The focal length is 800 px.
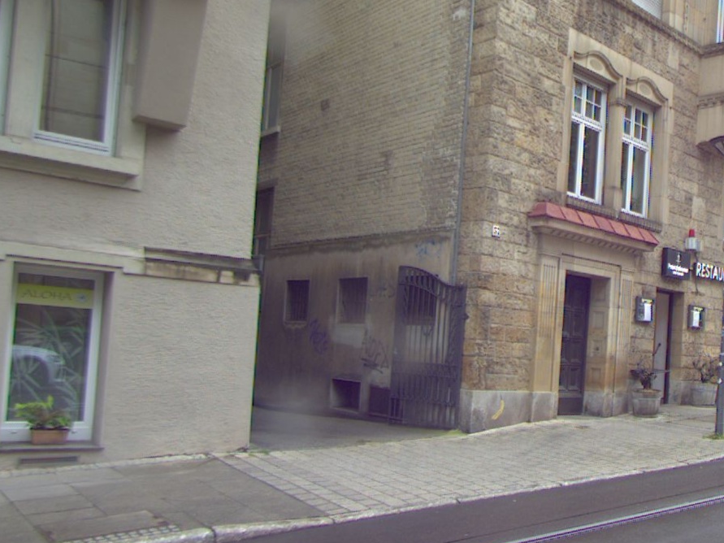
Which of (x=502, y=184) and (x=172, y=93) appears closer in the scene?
(x=172, y=93)

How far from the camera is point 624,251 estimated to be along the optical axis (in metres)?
13.3

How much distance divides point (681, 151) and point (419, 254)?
5.94m

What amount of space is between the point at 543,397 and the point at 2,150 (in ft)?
24.9

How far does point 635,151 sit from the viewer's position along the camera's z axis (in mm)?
14456

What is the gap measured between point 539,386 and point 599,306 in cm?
209

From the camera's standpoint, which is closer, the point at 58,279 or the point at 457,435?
the point at 58,279

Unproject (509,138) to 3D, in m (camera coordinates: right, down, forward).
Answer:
(2.16, -1.88, 11.67)

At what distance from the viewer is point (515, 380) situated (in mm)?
11734

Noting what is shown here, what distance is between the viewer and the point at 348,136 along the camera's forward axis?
48.0ft

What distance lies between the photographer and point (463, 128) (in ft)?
38.5

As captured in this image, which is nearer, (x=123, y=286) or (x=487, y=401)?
(x=123, y=286)

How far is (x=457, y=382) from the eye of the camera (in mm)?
11312

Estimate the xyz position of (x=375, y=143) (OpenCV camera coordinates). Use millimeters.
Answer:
(276, -2058, 13757)

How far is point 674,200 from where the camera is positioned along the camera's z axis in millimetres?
14373

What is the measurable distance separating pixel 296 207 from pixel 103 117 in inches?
278

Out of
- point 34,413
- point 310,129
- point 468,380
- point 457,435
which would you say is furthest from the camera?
point 310,129

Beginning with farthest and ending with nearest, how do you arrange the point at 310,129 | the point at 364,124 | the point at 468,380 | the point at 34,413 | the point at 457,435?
the point at 310,129
the point at 364,124
the point at 468,380
the point at 457,435
the point at 34,413

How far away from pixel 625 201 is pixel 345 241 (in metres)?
5.02

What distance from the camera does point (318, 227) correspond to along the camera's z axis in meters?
15.3

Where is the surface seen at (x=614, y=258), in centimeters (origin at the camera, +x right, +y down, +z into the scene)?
(427, -22, 1311)

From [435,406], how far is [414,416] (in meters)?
0.58

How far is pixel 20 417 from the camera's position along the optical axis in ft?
28.5
